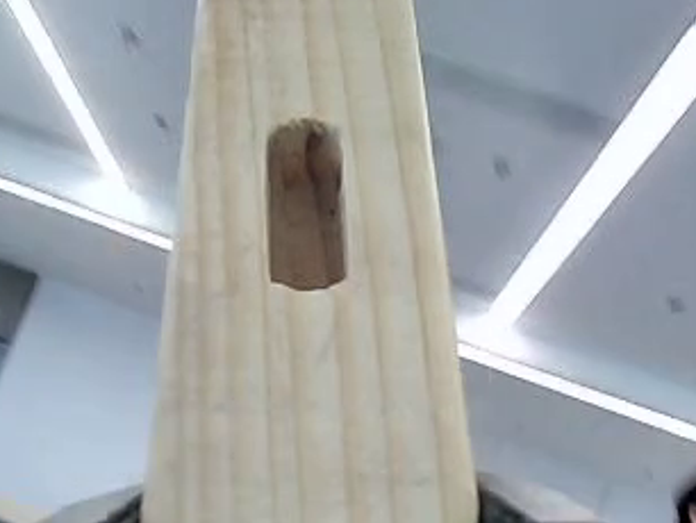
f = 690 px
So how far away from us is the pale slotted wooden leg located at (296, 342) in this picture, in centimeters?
9.4 centimetres
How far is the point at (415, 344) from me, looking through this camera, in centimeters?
9.6 centimetres
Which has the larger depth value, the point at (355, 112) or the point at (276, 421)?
The point at (355, 112)
